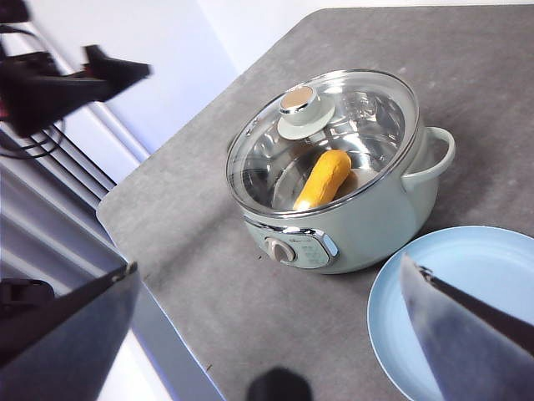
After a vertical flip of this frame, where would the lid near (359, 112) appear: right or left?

Right

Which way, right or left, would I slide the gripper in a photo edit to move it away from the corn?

Left

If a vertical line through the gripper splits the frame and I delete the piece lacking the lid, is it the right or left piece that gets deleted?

Left

